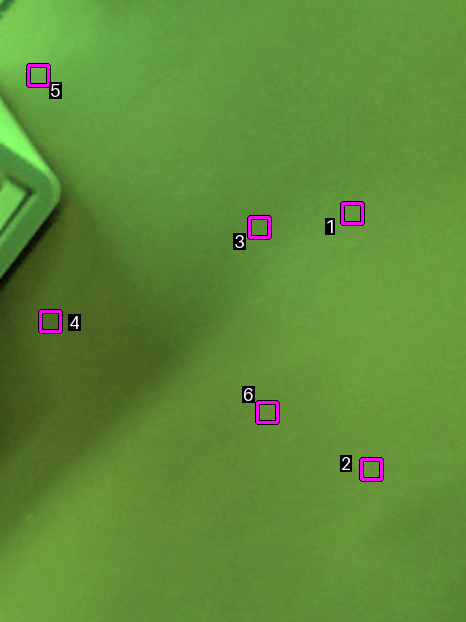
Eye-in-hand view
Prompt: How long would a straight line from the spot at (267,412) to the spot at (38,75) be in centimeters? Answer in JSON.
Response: {"value_cm": 44.4}

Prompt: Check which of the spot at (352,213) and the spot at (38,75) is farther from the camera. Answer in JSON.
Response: {"value": "spot at (38,75)"}

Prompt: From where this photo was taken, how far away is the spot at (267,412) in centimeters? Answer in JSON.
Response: {"value_cm": 24.9}

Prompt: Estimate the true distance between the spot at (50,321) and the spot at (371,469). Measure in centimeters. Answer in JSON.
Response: {"value_cm": 21.8}

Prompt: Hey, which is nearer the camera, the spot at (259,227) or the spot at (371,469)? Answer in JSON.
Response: {"value": "spot at (371,469)"}

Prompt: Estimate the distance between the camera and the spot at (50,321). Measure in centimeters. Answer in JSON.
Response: {"value_cm": 38.7}

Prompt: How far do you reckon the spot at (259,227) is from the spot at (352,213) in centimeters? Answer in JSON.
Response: {"value_cm": 4.5}

